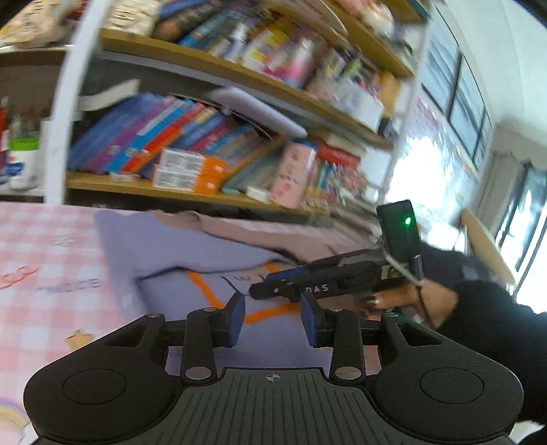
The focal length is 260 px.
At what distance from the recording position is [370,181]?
0.894 meters

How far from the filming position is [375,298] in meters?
0.243

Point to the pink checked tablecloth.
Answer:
(41,301)

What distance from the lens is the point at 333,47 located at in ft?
1.944

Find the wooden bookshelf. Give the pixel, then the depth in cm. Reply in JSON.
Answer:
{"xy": [191, 195], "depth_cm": 52.5}

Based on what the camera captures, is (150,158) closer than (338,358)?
No

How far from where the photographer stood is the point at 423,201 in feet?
6.044

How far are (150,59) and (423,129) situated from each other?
5.399 feet

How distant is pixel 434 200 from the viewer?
1.957m

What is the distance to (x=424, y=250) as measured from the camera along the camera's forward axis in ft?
2.018

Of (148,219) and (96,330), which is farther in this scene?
(148,219)

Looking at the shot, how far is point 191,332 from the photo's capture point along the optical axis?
0.266 feet

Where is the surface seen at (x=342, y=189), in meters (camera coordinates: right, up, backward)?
(0.224, 0.153, -0.805)

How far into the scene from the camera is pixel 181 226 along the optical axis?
0.416 m

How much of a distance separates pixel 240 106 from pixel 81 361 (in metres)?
0.546

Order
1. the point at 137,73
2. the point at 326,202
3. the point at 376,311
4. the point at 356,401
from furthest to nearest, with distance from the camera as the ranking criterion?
the point at 326,202 > the point at 137,73 > the point at 376,311 > the point at 356,401

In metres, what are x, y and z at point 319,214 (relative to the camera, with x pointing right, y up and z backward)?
(0.136, 0.066, -0.754)

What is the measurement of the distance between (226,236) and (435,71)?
179.3cm

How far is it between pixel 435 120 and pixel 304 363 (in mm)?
1893
